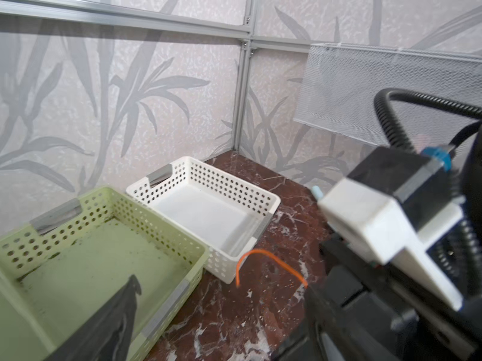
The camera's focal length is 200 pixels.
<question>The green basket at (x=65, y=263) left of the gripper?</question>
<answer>Yes.</answer>
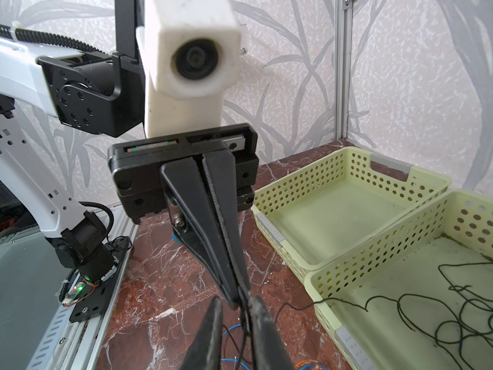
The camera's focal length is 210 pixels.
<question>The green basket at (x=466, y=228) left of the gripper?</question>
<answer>No.</answer>
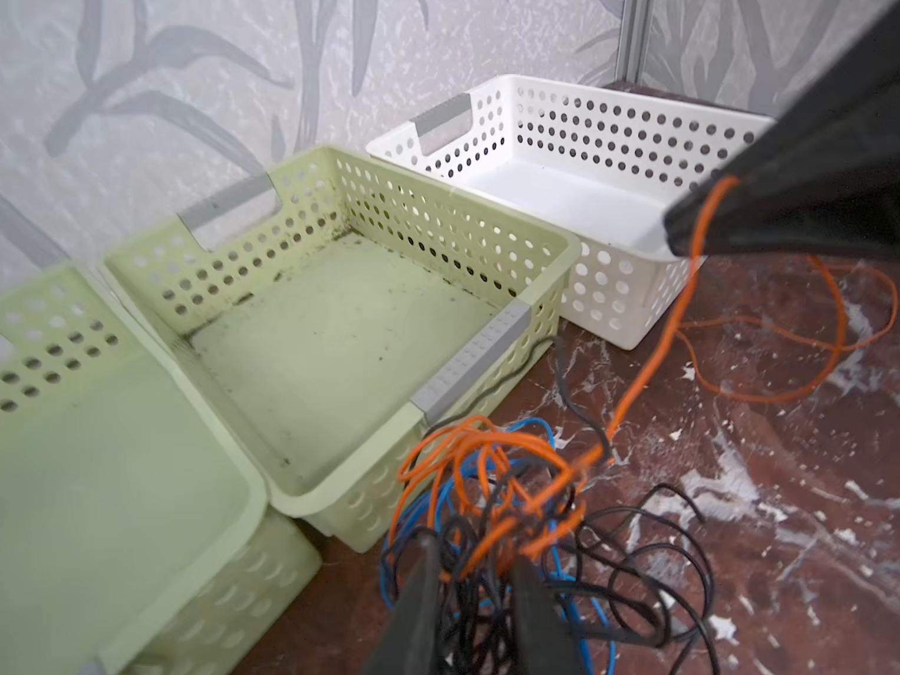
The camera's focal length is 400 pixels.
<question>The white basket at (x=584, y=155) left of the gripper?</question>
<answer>No.</answer>
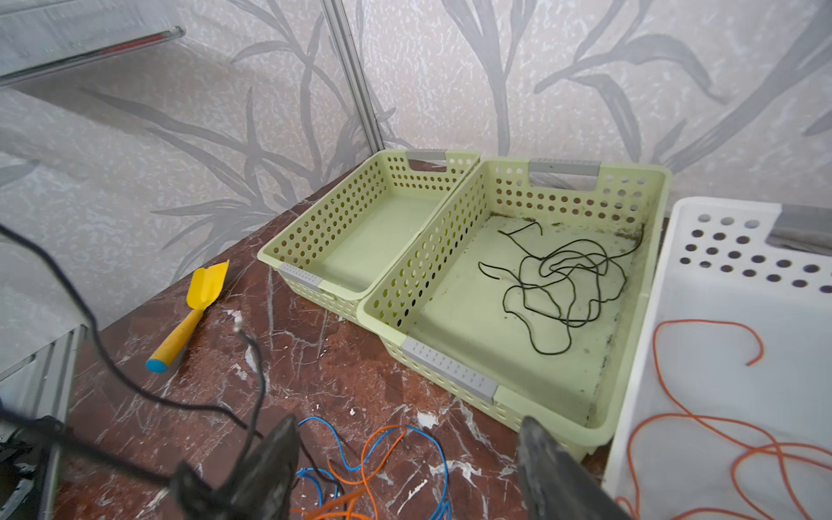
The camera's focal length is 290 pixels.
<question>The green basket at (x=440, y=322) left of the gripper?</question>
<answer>No.</answer>
